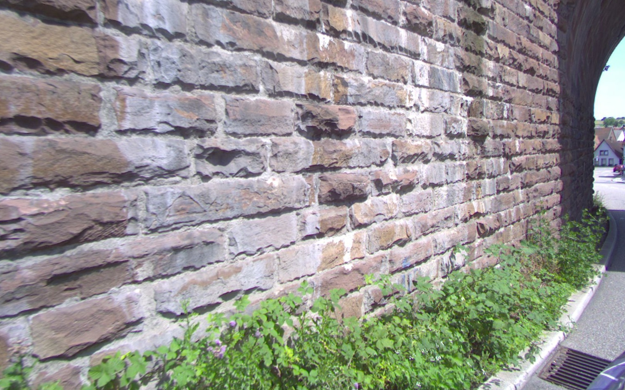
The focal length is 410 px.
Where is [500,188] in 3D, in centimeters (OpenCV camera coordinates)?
(214, -7, 482)

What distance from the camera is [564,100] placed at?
6.70 metres

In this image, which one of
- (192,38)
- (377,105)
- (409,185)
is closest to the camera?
(192,38)

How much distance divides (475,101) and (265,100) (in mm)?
2747

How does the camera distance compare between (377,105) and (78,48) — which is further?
(377,105)

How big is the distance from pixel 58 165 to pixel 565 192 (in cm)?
732

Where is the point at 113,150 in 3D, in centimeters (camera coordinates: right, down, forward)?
(-76, -16, 151)

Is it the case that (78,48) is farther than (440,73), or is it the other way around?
(440,73)

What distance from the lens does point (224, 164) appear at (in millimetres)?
1995

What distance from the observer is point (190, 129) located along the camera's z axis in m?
1.73

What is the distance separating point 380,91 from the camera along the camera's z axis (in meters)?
2.89

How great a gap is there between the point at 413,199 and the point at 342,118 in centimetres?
108

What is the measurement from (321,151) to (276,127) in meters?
0.38

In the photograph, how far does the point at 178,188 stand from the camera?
5.86ft

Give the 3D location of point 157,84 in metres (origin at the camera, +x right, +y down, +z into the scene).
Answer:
(-0.65, -0.45, 1.65)

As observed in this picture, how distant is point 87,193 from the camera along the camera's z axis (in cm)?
146

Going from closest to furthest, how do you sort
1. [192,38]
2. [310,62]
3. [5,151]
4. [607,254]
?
[5,151] → [192,38] → [310,62] → [607,254]

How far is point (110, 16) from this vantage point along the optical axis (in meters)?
1.53

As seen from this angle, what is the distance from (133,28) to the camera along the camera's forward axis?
161 centimetres

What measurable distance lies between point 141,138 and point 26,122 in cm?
41

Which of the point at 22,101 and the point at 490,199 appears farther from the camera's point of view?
the point at 490,199

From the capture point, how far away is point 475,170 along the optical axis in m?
4.23

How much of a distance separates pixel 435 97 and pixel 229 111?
217 cm
